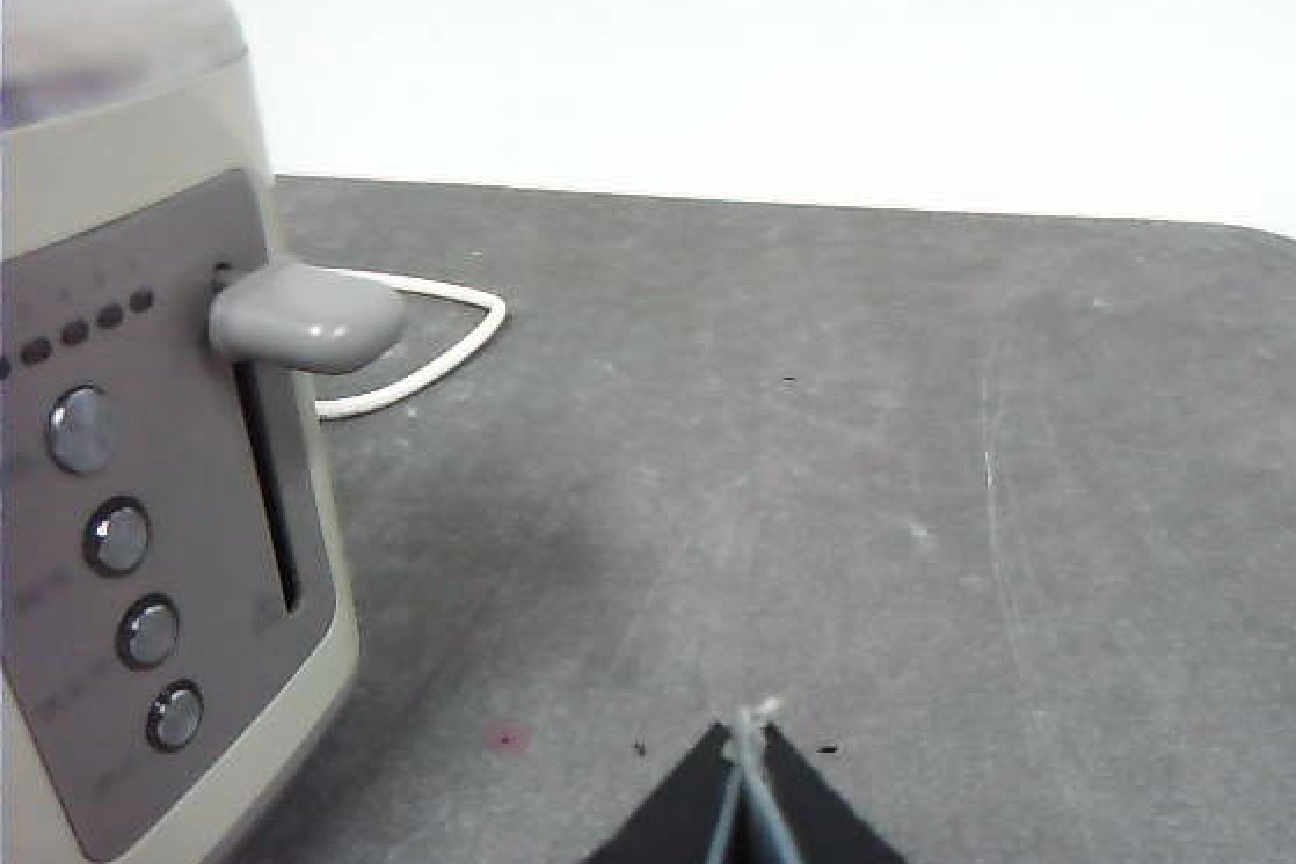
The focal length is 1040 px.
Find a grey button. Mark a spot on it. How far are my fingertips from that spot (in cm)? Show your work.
Where the fingertips would meet: at (759, 742), depth ≈ 13.4 cm
Grey button: at (151, 626), depth ≈ 19.0 cm
Ahead = object depth − fingertip depth = 19.0 − 13.4 = 5.6 cm
Right of the fingertips ≈ -11.0 cm
Down from the fingertips ≈ -1.0 cm
Distance = √(ahead² + right² + down²) = √(5.6² + (-11.0)² + (-1.0)²) = 12.4 cm
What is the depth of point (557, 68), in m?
0.679
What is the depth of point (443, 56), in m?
0.674
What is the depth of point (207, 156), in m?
0.187
